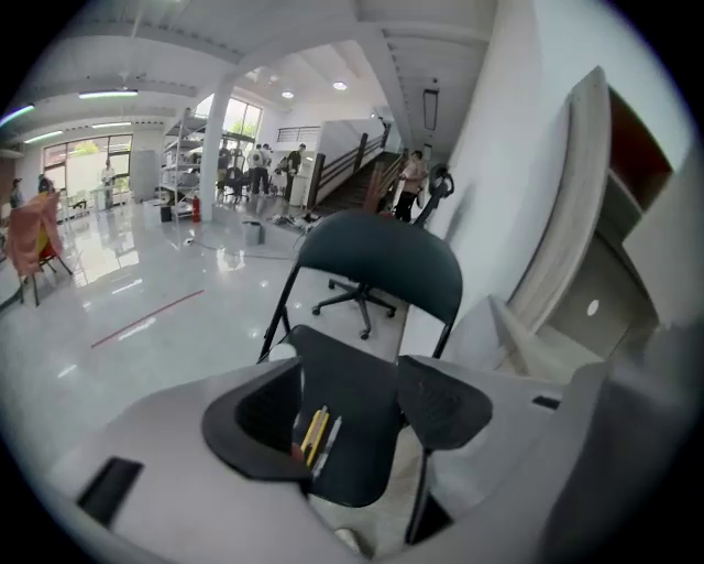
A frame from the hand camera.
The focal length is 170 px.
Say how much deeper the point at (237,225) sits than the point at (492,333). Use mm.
Approximately 1779 mm.
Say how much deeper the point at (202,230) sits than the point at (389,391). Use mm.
Approximately 1533 mm.
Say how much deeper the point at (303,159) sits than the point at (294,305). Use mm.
Approximately 2092 mm.
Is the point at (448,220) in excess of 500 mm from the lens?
yes
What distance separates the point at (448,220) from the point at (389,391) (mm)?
About 1169 mm apart.
